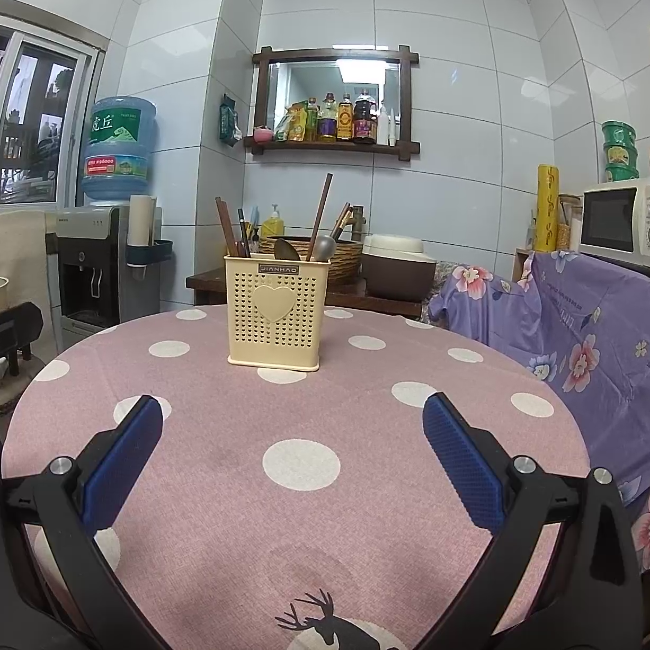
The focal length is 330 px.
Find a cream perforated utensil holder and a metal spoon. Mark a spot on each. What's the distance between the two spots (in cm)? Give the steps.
Cream perforated utensil holder: pixel (276, 299), depth ≈ 43.0 cm
Metal spoon: pixel (287, 254), depth ≈ 45.7 cm
Difference across the image ≈ 6.6 cm
Depth difference = 45.7 - 43.0 = 2.7 cm
Straight-line distance = √(difference across the image² + depth difference²) = √(6.6² + 2.7²) = 7.1 cm
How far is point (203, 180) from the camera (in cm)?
110.9
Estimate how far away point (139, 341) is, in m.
0.511
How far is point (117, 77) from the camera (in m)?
1.046
